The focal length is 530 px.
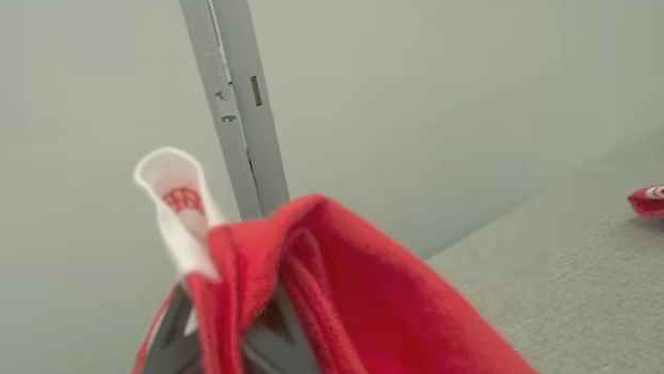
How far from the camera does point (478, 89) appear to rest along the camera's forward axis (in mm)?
833

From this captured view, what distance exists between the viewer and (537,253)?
49.0 cm

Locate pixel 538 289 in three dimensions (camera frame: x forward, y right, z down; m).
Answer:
(0.441, 0.155, 0.080)

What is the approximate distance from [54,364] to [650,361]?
56.3 centimetres

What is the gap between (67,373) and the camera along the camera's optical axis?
570mm

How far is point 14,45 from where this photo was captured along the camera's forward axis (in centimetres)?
45.5

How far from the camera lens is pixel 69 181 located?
51.7 centimetres

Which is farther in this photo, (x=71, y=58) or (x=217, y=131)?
(x=217, y=131)

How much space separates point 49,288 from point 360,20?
486mm

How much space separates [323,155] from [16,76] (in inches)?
15.09

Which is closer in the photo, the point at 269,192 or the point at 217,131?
the point at 217,131

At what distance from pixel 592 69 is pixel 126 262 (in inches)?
31.44

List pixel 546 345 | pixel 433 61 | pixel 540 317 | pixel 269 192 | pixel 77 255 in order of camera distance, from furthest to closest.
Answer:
1. pixel 433 61
2. pixel 269 192
3. pixel 77 255
4. pixel 540 317
5. pixel 546 345

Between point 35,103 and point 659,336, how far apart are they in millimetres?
535

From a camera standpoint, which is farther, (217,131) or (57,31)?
(217,131)

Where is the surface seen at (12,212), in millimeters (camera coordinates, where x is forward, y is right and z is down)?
(488, -326, 23)

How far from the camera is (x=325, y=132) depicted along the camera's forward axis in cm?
69.9

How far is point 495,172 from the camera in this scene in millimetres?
913

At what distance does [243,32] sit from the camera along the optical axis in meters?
0.596

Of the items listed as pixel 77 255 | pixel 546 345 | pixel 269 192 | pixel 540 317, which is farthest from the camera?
pixel 269 192

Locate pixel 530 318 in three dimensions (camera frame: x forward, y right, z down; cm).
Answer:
(40.6, 13.8, 9.4)

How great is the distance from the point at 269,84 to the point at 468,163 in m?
0.375

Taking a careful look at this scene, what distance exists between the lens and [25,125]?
47.6cm
